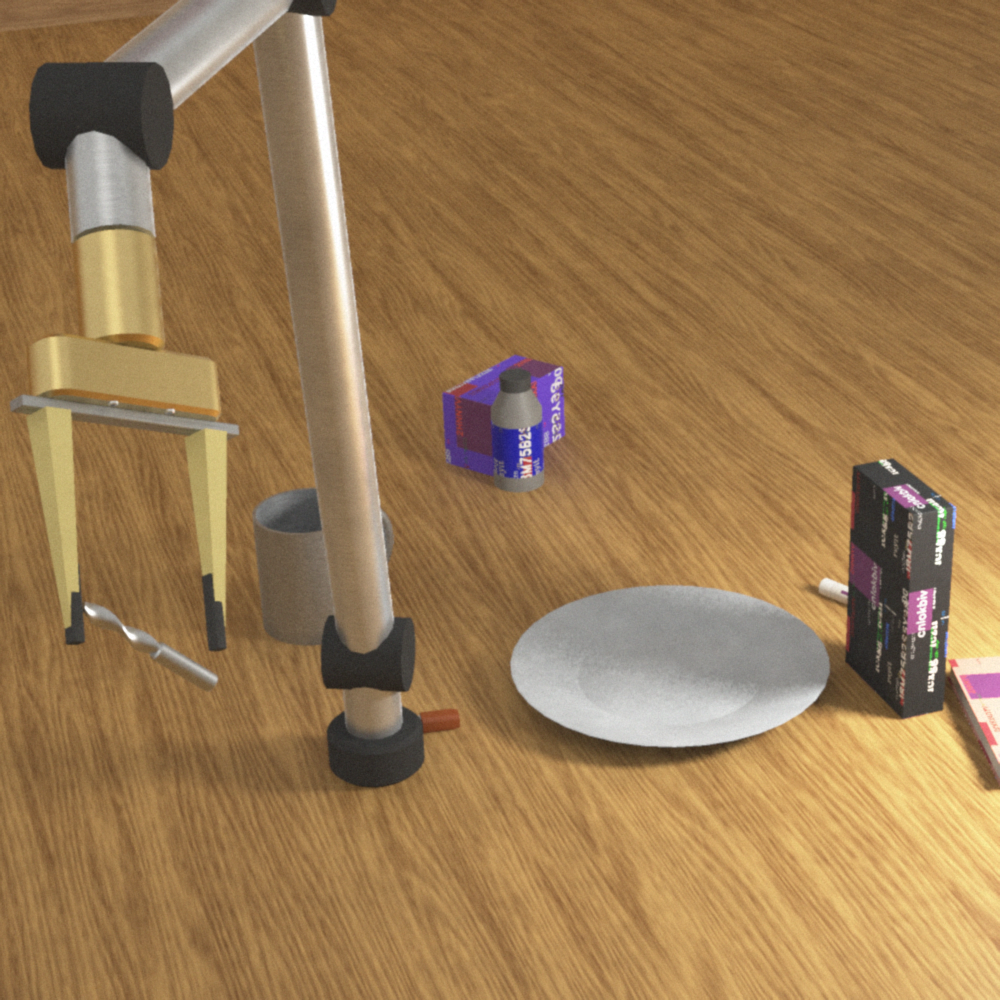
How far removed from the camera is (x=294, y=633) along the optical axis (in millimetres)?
1722

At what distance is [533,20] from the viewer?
3788 mm

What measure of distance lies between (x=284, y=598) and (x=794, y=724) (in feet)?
1.427

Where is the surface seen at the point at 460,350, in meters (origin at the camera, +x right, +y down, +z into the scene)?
(-0.045, -0.168, 2.316)

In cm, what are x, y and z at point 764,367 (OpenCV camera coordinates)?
(28.8, -14.4, 223.5)

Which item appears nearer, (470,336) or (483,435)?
(483,435)

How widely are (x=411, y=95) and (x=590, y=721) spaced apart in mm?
1957

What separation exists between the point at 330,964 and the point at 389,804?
7.28 inches

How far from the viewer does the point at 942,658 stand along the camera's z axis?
1.571m

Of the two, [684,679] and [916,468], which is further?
[916,468]

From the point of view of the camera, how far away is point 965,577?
5.860 feet

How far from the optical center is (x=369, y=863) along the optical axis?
1443 mm

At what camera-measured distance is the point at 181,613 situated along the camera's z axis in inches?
70.24

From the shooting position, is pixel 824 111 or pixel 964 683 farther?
pixel 824 111

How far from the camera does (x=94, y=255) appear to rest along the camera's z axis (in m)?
1.035

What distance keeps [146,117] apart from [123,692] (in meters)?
0.719

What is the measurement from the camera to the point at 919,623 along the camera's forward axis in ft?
5.084

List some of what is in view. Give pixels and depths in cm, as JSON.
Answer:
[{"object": "box", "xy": [899, 586], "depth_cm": 154.8}, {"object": "plug", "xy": [440, 720], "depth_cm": 158.8}]
